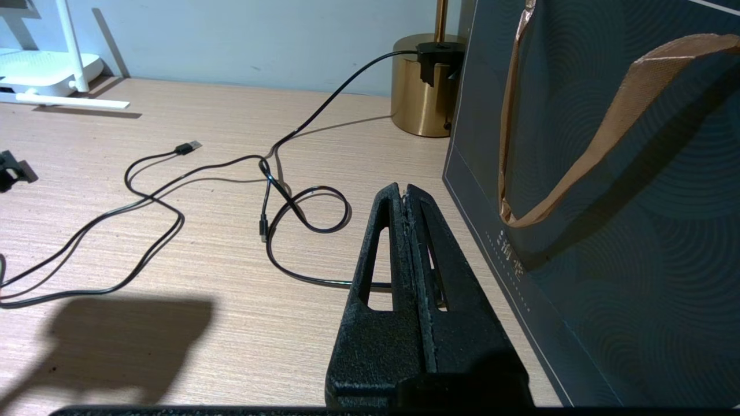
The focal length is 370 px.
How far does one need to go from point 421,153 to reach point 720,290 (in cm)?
36.9

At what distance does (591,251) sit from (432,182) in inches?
9.56

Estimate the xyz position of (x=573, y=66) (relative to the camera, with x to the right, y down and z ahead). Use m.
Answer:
(0.115, -0.084, 0.215)

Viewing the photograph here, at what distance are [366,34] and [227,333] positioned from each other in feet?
1.503

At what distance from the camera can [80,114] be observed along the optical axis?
1.824ft

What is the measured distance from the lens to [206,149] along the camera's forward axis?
0.493m

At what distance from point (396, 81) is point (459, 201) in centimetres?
20.8

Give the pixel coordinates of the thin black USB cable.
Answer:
(179,149)

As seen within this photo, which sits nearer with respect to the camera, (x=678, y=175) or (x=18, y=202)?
(x=678, y=175)

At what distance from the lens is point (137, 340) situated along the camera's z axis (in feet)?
0.973

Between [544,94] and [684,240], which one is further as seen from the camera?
[544,94]

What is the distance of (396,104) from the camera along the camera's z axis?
534mm

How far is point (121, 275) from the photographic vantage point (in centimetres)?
34.5

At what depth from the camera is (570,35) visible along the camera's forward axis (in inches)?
8.39

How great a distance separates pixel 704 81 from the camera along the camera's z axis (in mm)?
146

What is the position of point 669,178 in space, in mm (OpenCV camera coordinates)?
(133, -15, 167)

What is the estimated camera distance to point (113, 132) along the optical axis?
0.521 meters

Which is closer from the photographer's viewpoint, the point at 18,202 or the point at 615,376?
the point at 615,376

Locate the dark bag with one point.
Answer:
(607, 203)
